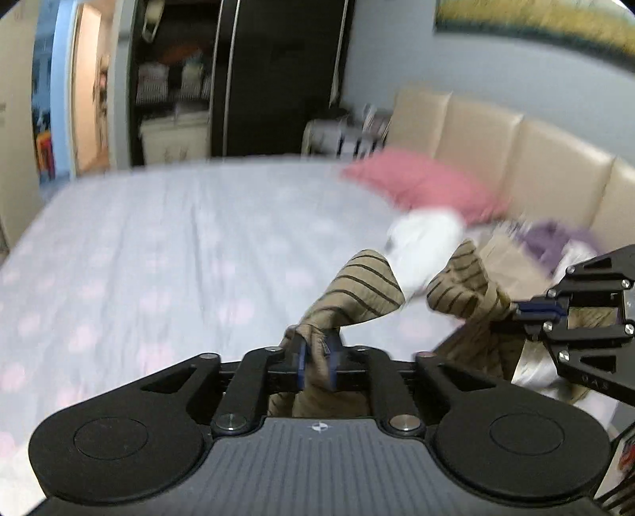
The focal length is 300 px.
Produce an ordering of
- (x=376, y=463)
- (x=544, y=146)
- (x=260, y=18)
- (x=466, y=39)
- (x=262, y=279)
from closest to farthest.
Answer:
(x=376, y=463) < (x=262, y=279) < (x=544, y=146) < (x=466, y=39) < (x=260, y=18)

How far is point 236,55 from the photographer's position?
1761 millimetres

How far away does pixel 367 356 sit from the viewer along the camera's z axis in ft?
0.32

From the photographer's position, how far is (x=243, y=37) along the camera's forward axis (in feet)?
5.53

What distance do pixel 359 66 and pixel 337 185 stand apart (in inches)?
60.37

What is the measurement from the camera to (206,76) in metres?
1.90

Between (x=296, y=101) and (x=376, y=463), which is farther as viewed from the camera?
(x=296, y=101)

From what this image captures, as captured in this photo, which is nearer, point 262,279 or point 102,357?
point 102,357

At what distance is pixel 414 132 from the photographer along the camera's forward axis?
160.2 cm

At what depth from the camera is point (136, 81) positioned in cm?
160.7

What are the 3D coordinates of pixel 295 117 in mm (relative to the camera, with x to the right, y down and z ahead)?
(-209, -1224, 2219)

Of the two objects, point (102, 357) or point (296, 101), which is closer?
point (102, 357)

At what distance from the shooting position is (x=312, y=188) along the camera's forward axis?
118.8 cm

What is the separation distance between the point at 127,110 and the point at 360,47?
6.284 ft

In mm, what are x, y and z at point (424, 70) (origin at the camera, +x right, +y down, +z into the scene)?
(642, -1212, 1462)

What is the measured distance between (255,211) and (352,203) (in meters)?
0.38

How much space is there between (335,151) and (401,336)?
1629 millimetres

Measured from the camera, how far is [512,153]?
1048 mm

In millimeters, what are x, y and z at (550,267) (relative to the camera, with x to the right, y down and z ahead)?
(576, 3, 580)

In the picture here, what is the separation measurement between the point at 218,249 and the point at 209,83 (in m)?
1.99

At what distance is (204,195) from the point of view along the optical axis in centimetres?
100.5

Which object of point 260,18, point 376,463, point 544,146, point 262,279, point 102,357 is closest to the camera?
point 376,463

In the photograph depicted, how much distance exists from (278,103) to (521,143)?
1818 mm
